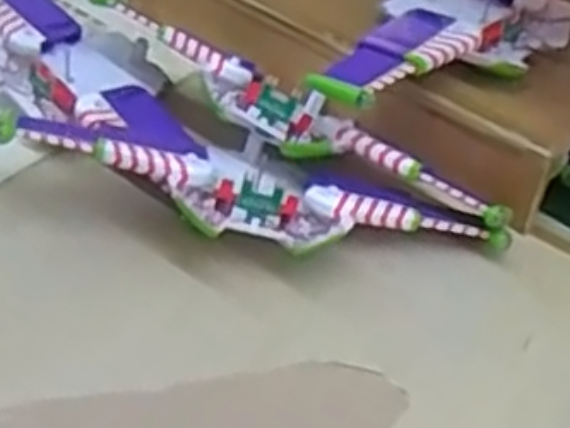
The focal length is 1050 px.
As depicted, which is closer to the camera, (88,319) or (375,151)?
(88,319)

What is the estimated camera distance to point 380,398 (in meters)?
0.529

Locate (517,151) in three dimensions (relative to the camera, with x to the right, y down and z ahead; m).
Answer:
(0.134, -0.036, 0.602)

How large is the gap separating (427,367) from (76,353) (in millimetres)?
178

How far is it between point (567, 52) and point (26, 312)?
1.221 ft

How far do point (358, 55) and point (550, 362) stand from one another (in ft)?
0.677

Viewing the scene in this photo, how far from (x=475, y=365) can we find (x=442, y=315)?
0.109ft

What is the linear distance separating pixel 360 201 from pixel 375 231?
21 mm

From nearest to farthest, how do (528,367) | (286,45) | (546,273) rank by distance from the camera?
(528,367)
(546,273)
(286,45)

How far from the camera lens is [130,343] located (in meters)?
0.527

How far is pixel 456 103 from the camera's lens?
630mm

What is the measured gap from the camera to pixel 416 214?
1.955 feet

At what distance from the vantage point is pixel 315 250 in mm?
569

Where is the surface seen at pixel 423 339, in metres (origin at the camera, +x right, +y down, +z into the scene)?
(0.073, 0.066, 0.558)

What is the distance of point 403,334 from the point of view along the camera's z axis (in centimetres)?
55.8

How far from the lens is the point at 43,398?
1.643 feet

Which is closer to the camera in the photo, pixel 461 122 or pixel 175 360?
pixel 175 360

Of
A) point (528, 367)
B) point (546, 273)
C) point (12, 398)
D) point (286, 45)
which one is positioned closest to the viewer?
point (12, 398)

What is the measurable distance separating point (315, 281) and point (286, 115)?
106 millimetres

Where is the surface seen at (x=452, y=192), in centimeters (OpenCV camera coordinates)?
(9.7, -1.3, 60.5)

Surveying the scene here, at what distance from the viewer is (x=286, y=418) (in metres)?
0.512

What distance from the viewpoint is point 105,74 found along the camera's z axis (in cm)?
67.2

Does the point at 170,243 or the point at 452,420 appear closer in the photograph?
the point at 452,420
